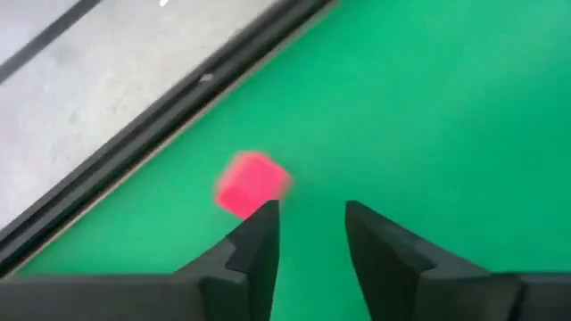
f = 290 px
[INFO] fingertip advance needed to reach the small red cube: 2.7 in
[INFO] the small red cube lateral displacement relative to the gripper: 1.2 in left
